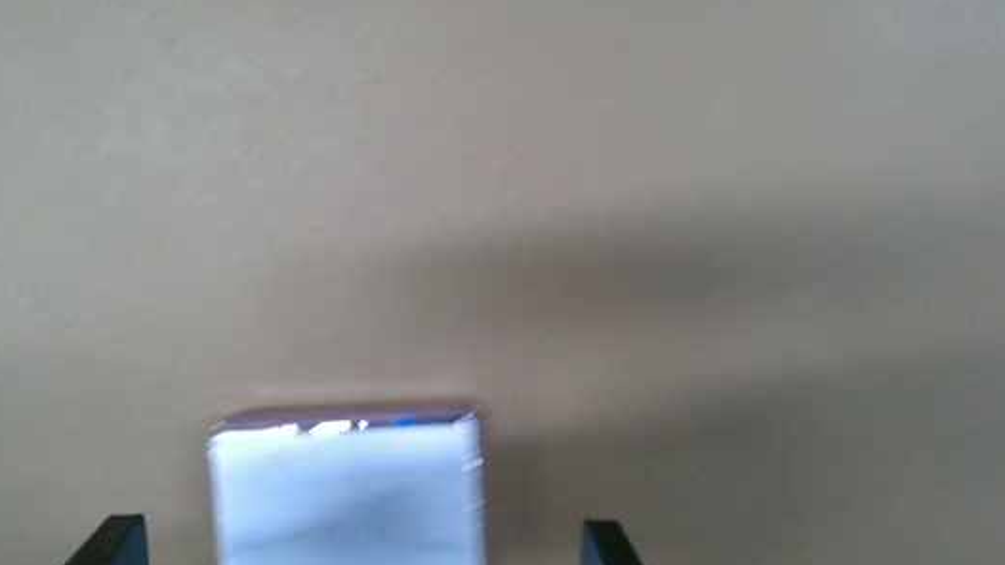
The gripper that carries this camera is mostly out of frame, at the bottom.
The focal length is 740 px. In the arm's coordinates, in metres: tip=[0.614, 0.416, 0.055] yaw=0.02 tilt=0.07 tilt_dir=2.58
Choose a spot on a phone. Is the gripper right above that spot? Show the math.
Phone: at (346, 506)
Going straight down, the gripper lands at: (390, 472)
Gap right in the picture ~ -0.013 m
Gap up in the picture ~ -0.010 m
Picture right, in the arm's axes = (cos(yaw), sin(yaw)) = (cos(0.02), sin(0.02)) = (1.000, 0.020)
Picture up, in the arm's axes = (-sin(yaw), cos(yaw)) = (-0.020, 1.000)
Move = gap right * picture right + gap up * picture up = -0.013 * (1.000, 0.020) + (-0.010) * (-0.020, 1.000) = (-0.013, -0.010) m
Goal = tip + move = (0.614, 0.416) + (-0.013, -0.010) = (0.601, 0.406) m
Length of the move = sqrt((-0.013)**2 + (-0.010)**2) = 0.016 m
Lined up (within 0.02 m)? 0.016 < 0.02, so yes
